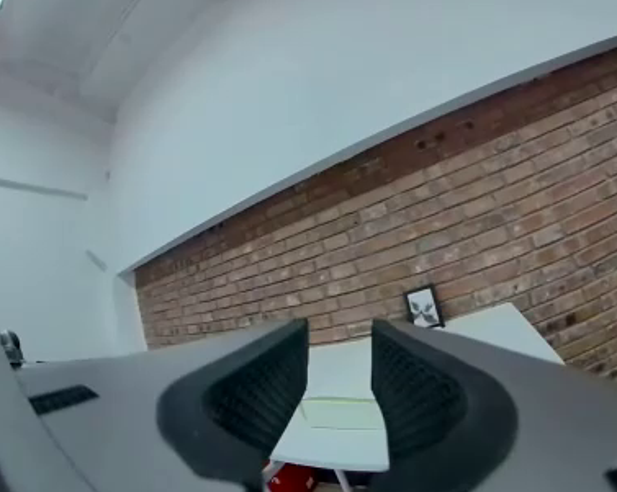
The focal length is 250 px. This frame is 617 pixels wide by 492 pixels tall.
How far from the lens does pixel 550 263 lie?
1.909 ft

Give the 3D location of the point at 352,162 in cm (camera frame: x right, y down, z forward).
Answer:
(17.4, -33.1, 93.3)

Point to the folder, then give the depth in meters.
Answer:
(334, 415), 0.413 meters

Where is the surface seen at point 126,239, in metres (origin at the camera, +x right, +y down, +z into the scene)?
(-1.381, -0.006, 1.705)

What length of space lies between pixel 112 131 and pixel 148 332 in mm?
2049

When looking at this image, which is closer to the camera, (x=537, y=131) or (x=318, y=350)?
(x=537, y=131)

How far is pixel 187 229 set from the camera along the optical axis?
1.266 metres

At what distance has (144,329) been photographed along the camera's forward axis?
73.06 inches

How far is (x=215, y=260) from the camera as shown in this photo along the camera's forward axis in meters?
1.356

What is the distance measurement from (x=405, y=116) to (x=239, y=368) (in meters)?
0.829

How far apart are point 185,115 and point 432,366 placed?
1.704 meters

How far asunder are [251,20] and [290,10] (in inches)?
11.76

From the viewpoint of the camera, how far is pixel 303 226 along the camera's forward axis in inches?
41.57

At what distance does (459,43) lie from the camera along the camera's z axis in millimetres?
565

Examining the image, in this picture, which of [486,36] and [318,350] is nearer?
[486,36]

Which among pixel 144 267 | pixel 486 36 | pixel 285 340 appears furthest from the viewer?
pixel 144 267

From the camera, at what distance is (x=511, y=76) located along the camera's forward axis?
502 millimetres

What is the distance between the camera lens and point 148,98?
1.672 meters
